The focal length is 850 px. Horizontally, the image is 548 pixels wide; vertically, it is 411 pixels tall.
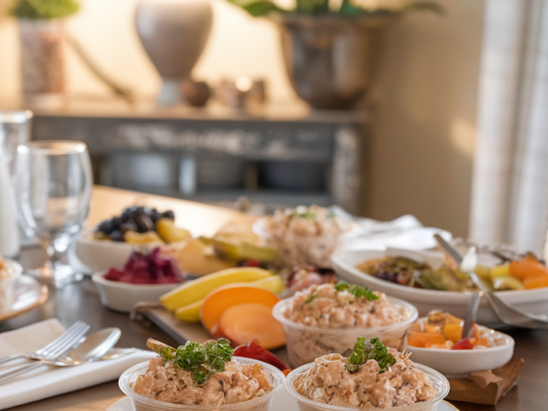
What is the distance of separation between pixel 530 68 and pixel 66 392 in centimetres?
247

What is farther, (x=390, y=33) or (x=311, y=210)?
(x=390, y=33)

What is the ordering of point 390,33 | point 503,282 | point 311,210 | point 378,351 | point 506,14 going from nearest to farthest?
point 378,351 → point 503,282 → point 311,210 → point 506,14 → point 390,33

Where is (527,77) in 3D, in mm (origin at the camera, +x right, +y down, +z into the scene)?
(885, -450, 3046)

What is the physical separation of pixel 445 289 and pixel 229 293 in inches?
11.9

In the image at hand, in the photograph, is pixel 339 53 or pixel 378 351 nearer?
pixel 378 351

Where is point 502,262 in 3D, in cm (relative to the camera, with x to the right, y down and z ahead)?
(35, 9, 131)

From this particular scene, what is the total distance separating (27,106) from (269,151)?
1.00 m

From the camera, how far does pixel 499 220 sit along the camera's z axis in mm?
3119

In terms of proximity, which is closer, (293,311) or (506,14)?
(293,311)

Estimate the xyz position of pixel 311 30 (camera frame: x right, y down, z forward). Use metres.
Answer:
(0.14, -0.65, 3.19)

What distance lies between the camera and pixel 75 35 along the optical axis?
3.83 meters

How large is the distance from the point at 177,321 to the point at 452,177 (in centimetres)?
258

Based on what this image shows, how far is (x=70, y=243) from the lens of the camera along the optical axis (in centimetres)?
149

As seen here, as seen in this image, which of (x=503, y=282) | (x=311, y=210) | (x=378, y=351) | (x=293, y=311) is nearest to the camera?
(x=378, y=351)

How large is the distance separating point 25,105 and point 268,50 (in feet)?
3.58

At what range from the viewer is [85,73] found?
387cm

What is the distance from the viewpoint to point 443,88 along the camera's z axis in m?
3.53

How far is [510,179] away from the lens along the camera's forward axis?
314cm

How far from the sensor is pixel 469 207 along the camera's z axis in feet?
11.7

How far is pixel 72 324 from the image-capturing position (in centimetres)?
116

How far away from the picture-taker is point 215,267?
140 centimetres

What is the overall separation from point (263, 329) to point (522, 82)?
2.25 meters
